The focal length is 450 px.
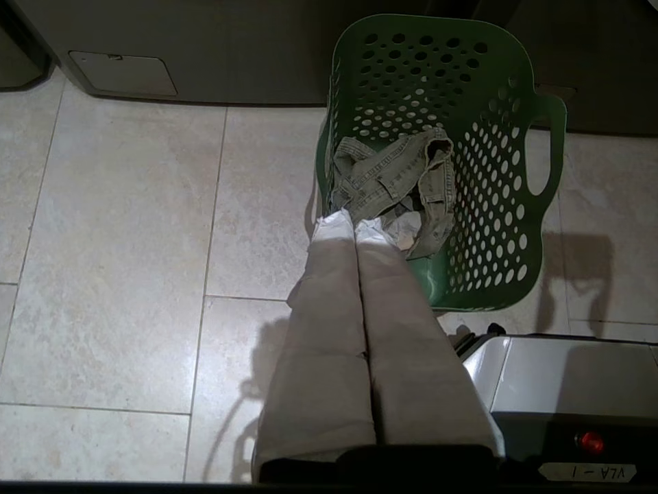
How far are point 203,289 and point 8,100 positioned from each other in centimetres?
59.4

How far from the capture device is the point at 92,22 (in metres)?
0.704

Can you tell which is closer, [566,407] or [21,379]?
[566,407]

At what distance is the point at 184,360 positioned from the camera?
2.660 ft

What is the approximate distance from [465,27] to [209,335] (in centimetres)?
66.1

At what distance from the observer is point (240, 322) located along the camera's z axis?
0.837 meters

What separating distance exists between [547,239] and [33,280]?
1.016 metres

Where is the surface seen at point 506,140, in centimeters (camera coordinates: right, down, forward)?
(26.3, -15.8, 67.6)

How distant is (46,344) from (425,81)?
0.823m

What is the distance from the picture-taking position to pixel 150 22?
0.700 meters

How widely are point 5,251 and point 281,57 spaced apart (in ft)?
2.121

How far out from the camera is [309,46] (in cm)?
77.0

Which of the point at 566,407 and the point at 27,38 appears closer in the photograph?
the point at 566,407

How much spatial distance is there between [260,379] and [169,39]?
0.606 m

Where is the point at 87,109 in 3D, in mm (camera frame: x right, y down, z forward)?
(-512, -291, 928)

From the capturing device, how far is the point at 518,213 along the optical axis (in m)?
0.629

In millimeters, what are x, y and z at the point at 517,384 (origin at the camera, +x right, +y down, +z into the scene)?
(244, 178, 587)

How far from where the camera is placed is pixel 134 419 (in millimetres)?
777

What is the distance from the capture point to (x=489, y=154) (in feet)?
2.384

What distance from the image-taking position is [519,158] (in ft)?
2.082
